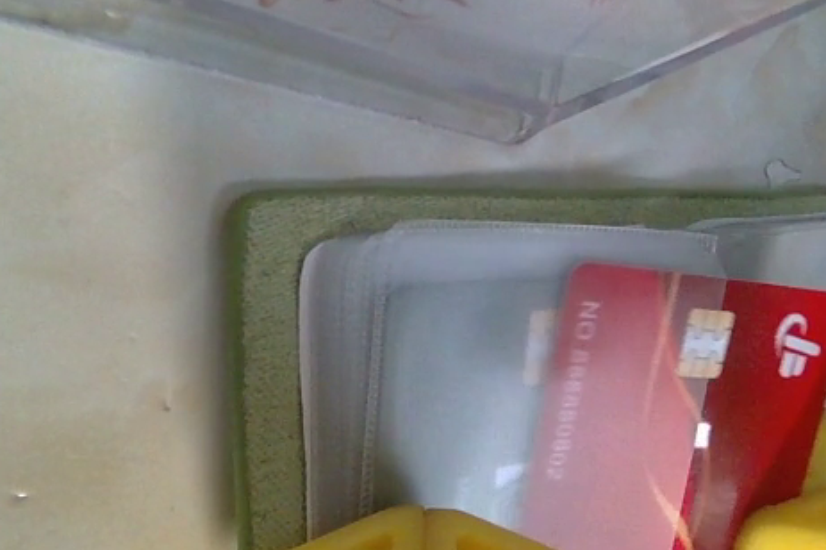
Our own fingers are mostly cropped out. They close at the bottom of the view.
### tool tip to the gold chip, distance please
(in centimetres) Tell me briefly.
5.3 centimeters, roughly.

### Lateral offset direction of the flat yellow-green folding card holder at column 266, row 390 relative to the TCP: left or right? Tell me briefly.
Looks like left.

### What's the z-distance of the white logo from the camera (centimetres)? Tell me briefly.
Maybe 11.0 centimeters.

### Work out whether, in its camera frame, the gripper shifts up or down to point straight at the white logo. Tell me briefly.
Direction: up.

### wrist view, how much up or down to line the jaws with the flat yellow-green folding card holder (centimetres)? Tell me briefly.
2.7 centimeters up in the tool frame.

### camera to the flat yellow-green folding card holder distance pls
(in centimetres) Answer in a sentence.
I'd say 7.9 centimeters.

### Does the white logo lie on the left-hand or right-hand side of the gripper? Tell me briefly.
Hmm, right.

